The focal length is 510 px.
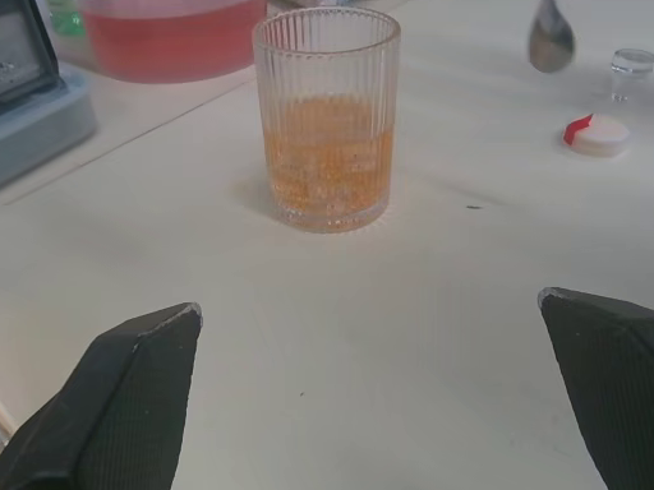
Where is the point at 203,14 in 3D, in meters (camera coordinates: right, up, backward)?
(-0.098, 0.184, -0.406)

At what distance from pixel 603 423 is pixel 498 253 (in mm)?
174

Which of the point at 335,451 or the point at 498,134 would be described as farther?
the point at 498,134

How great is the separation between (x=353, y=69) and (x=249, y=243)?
0.325 ft

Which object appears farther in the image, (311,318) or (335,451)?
(311,318)

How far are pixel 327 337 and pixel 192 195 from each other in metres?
0.14

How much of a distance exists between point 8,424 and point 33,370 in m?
0.02

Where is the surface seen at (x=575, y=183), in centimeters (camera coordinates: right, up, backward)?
(14.4, 3.6, -29.1)

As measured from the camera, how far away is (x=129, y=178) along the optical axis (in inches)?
12.51

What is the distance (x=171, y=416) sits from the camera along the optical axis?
0.08 m

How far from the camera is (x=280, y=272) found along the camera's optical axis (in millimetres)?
242

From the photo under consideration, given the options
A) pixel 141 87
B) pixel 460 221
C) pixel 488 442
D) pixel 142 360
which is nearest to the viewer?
pixel 142 360

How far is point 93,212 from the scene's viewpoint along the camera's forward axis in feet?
0.95

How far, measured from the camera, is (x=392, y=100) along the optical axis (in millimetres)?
247

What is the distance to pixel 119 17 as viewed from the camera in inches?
15.74

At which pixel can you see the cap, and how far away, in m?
(594, 133), 0.319 m

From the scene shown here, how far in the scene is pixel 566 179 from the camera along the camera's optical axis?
0.963 feet

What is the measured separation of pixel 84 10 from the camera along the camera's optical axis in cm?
41.2

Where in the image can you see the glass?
(328,135)
